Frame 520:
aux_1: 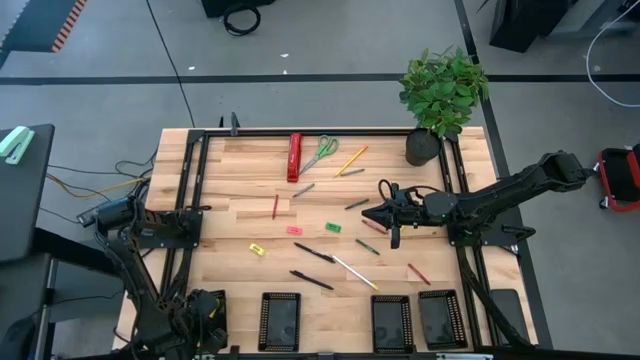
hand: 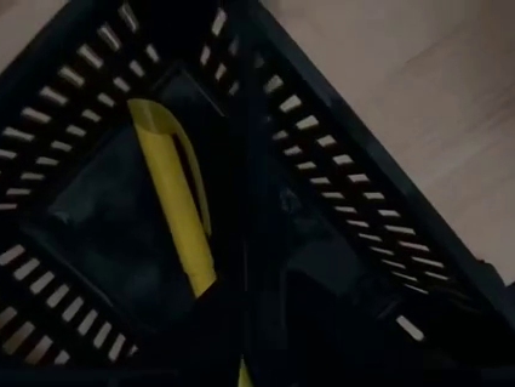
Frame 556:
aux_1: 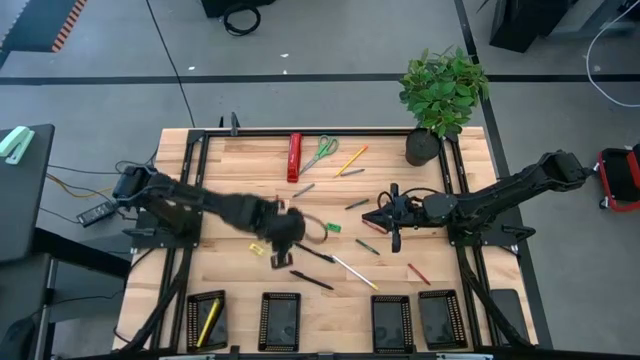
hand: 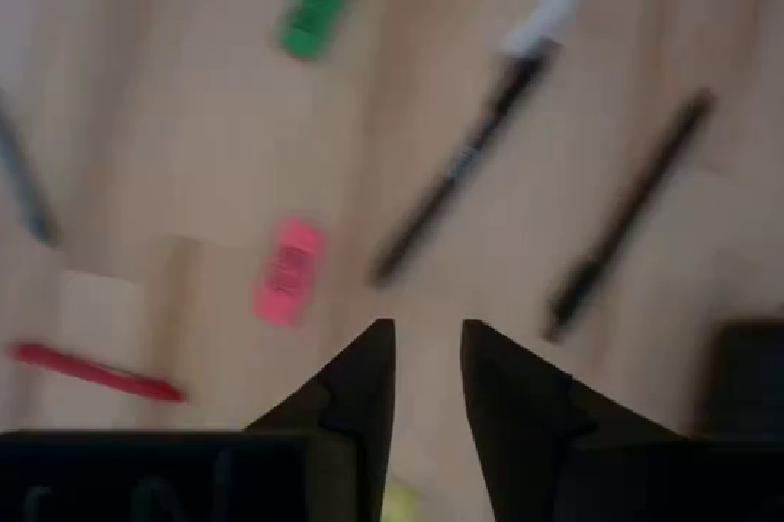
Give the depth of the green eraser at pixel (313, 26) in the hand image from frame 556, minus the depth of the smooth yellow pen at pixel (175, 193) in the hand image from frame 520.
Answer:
3.1 inches
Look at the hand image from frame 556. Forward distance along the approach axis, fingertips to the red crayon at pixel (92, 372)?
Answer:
3.8 inches
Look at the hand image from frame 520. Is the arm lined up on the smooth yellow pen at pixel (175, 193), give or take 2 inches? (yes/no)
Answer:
yes
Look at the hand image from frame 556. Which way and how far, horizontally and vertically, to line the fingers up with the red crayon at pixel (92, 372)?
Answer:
6.2 inches to the left, 2.8 inches down
